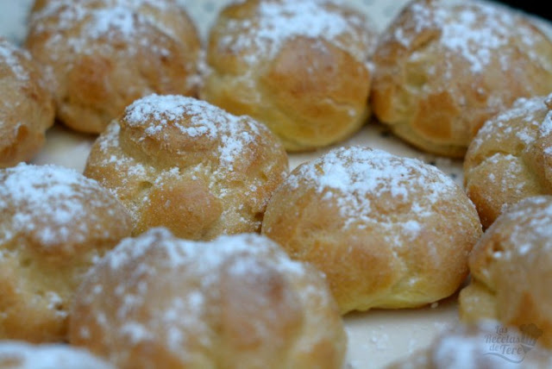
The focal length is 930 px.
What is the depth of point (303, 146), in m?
0.272
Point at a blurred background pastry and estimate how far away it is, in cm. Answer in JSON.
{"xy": [511, 157], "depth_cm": 23.4}
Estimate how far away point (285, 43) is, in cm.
26.7
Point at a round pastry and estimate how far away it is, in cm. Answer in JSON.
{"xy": [376, 227], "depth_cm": 20.8}
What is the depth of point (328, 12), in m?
0.284
